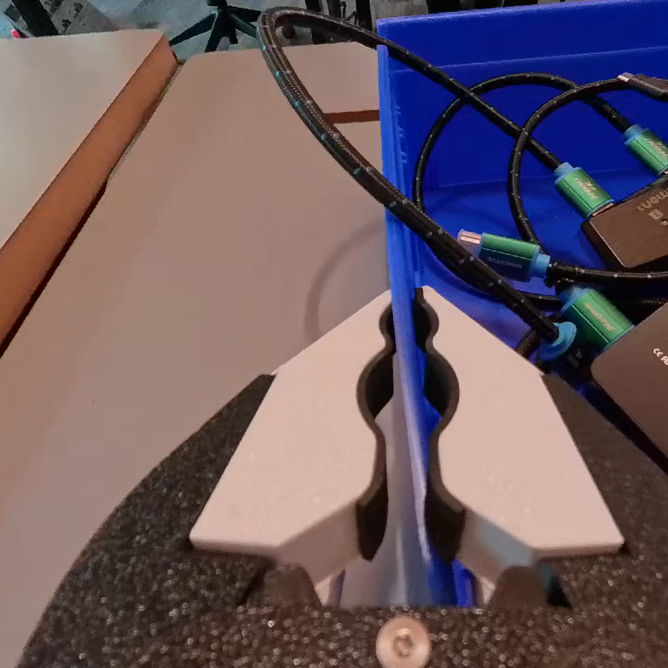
real distance the surface at (x=58, y=512) to the surface at (x=599, y=294) (cm): 26
the surface at (x=477, y=473) depth estimate (cm): 7
the surface at (x=58, y=512) vs the surface at (x=169, y=36) nearer camera: surface at (x=58, y=512)
farther object (the surface at (x=480, y=557) | the surface at (x=599, y=294)): surface at (x=599, y=294)
depth of the surface at (x=477, y=241) (cm): 20
